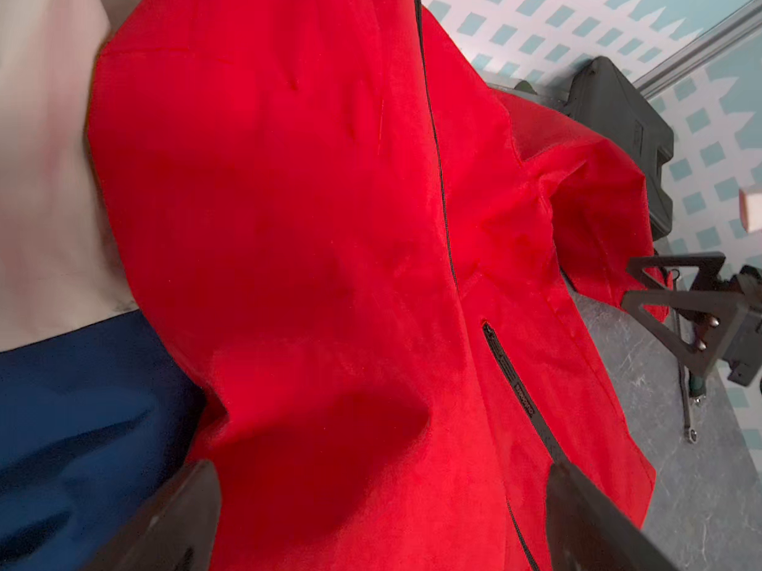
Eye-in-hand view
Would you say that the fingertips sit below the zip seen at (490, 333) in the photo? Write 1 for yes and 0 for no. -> 1
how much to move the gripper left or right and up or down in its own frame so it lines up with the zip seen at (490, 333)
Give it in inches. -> right: 4.5 inches, then down: 6.7 inches
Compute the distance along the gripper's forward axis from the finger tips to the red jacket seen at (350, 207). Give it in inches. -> about 4.8 inches
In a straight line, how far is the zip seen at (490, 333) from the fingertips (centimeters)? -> about 34.6 centimeters
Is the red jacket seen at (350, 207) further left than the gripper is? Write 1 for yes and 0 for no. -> 1
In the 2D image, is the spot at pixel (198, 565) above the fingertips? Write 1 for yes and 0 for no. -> 0
